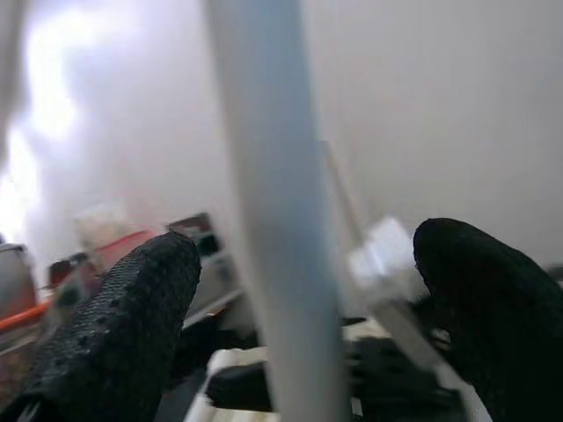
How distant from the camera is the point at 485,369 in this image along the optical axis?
0.070 m

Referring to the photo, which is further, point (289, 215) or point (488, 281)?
point (289, 215)

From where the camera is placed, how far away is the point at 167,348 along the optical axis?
7.4 centimetres

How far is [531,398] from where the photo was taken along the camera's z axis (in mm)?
61

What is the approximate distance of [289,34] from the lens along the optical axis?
0.284 feet

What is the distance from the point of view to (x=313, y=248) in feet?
0.317

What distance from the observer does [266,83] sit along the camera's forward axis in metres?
0.087

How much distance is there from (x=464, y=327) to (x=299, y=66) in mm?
73

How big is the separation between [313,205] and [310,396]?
0.057 metres

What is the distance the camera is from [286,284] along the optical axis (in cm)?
9.6

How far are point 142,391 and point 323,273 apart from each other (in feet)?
0.171

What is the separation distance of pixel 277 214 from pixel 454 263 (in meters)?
0.044

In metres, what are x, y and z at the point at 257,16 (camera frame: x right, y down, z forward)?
(-0.006, -0.046, 0.083)

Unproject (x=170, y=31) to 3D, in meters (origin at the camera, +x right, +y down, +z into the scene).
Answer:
(-0.243, -0.383, 0.752)

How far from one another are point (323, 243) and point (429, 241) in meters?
0.028

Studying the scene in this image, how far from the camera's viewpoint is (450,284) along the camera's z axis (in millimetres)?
81

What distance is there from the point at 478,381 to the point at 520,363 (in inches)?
0.62

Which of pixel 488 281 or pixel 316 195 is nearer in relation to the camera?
pixel 488 281

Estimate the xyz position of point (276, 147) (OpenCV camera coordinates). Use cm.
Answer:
(-0.2, -1.6, 9.2)

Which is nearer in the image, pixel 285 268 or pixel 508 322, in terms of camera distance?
pixel 508 322

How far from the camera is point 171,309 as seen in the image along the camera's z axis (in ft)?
0.251
